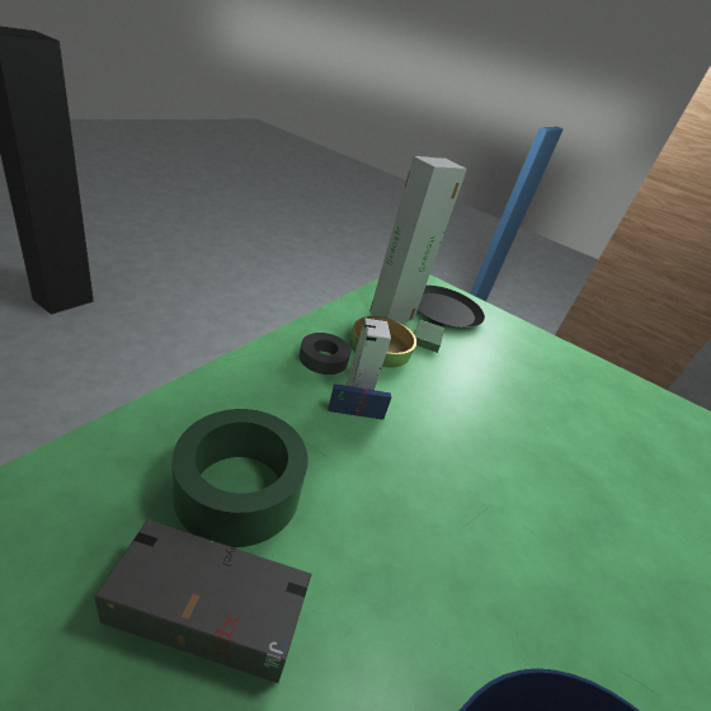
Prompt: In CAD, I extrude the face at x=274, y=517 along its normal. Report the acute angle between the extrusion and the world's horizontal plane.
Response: 0 deg

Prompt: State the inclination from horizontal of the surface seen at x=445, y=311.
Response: 0 deg

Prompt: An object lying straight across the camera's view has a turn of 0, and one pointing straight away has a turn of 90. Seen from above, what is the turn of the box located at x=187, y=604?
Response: 12 deg

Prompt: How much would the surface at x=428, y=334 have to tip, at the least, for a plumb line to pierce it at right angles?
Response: 1 deg

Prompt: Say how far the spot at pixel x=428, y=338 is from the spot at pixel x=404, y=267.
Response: 0.11m

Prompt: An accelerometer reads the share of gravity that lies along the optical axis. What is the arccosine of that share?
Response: 55 deg

